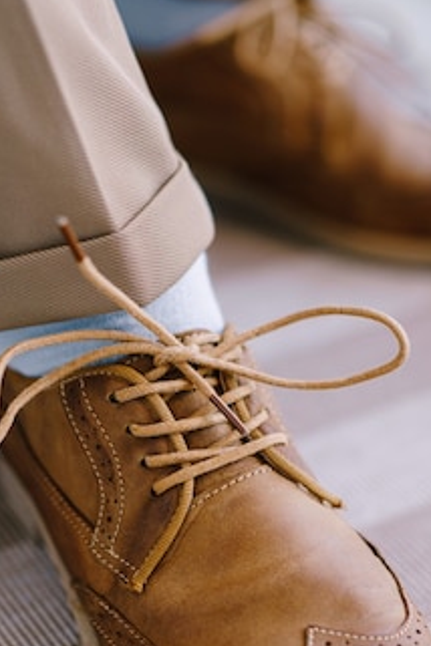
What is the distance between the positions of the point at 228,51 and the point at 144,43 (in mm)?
68

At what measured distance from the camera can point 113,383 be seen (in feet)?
2.18

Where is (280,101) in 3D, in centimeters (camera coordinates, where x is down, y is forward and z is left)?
(-17, 104, -5)

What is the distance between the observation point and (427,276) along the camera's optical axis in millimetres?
1042

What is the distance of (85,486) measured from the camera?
673mm

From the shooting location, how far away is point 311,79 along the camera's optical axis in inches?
41.1

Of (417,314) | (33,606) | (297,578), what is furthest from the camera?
(417,314)

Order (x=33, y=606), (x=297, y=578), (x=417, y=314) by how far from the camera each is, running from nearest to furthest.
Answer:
(x=297, y=578), (x=33, y=606), (x=417, y=314)

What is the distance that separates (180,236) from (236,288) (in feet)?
1.11

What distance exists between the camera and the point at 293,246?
42.4 inches

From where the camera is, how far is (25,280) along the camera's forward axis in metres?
0.65

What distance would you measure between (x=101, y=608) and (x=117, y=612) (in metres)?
0.01

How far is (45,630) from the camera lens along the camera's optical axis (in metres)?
0.70

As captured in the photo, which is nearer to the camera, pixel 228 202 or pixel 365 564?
pixel 365 564

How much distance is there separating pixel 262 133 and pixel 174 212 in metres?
0.40

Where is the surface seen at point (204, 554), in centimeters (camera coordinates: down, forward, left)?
(11, 62, 1)

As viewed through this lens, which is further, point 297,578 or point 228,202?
point 228,202

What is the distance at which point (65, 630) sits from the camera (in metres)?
0.70

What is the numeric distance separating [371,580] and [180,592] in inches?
3.5

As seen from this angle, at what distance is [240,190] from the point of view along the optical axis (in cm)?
109

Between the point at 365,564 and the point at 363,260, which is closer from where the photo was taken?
the point at 365,564

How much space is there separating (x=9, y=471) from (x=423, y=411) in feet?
0.95

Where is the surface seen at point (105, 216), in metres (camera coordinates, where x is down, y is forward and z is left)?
(-0.05, 0.64, 0.05)
